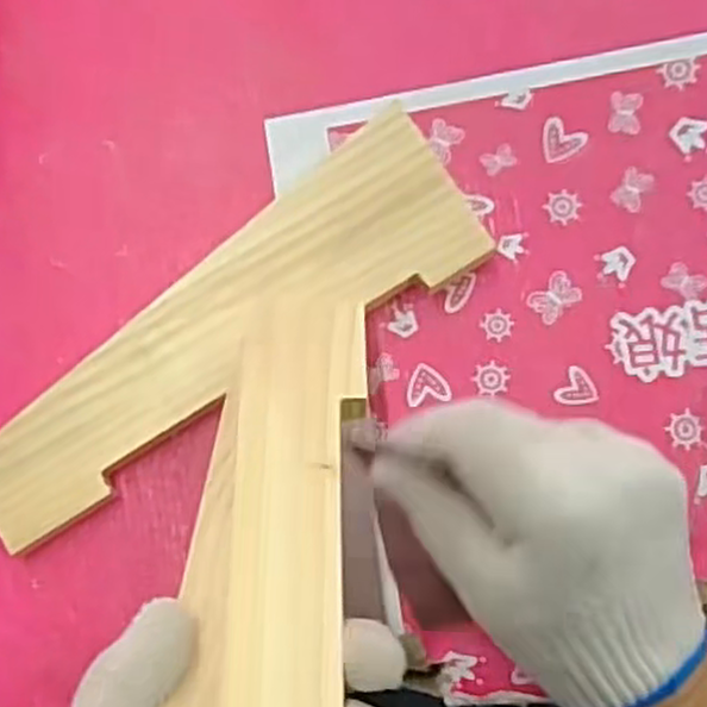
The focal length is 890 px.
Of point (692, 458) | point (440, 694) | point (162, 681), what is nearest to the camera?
point (162, 681)

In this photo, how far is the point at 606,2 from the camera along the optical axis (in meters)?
0.440

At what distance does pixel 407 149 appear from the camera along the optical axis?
0.402 m

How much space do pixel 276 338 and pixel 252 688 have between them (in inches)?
5.69

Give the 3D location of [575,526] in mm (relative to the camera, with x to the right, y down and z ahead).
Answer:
(72, 58, 294)

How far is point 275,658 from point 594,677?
11.4cm

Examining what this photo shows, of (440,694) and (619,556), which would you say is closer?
(619,556)

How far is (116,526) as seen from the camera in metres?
0.383

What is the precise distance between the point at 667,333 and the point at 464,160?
0.116 metres

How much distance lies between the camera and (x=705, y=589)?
380 millimetres

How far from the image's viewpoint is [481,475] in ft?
0.994

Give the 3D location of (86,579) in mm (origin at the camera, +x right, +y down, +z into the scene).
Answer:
(-120, 101, 378)

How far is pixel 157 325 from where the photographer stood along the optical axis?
386 mm

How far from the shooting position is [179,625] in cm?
27.0

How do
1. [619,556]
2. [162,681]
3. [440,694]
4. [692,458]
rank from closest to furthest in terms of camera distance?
[162,681] < [619,556] < [440,694] < [692,458]

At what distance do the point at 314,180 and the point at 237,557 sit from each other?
0.179 meters

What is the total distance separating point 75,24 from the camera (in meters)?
0.434

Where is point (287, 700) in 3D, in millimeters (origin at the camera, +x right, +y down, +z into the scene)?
(-20, 109, 265)

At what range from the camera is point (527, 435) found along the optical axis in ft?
0.997

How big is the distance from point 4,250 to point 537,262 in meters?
0.243

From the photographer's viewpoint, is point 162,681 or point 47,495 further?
point 47,495

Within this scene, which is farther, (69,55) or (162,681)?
(69,55)

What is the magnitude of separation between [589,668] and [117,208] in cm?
28.3
